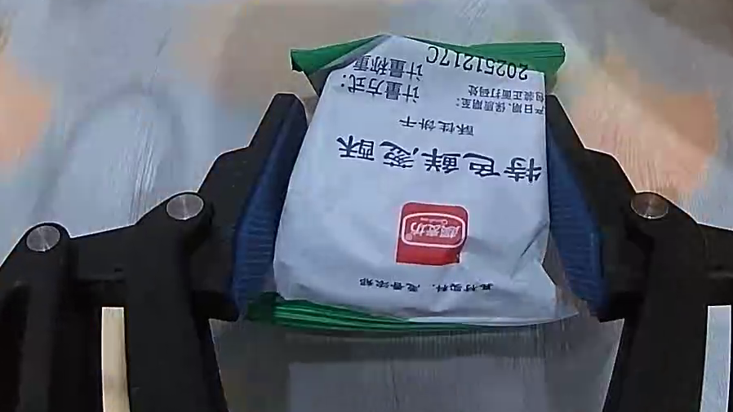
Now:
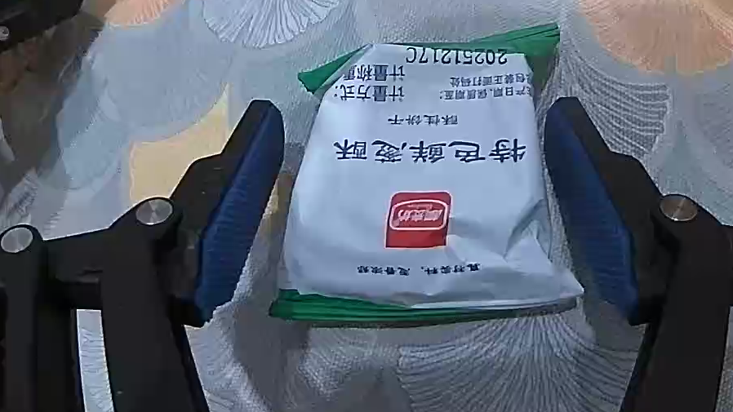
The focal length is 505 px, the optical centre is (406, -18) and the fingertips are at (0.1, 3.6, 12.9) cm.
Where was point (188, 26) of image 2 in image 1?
[60, 178]
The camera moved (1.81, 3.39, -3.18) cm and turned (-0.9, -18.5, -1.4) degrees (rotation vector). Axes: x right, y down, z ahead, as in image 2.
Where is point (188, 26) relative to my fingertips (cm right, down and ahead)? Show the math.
Same point in image 1: (60, 178)
Lens distortion: too large to triangulate
Depth ≈ 16.1 cm
Right of the camera ≈ -7.5 cm
Down from the camera ≈ 1.5 cm
Offset = (right, down, depth) - fingertips = (-7.5, 1.5, 16.1) - (0.1, 3.6, 12.9) = (-7.6, -2.1, 3.2) cm
Between the fingers? no
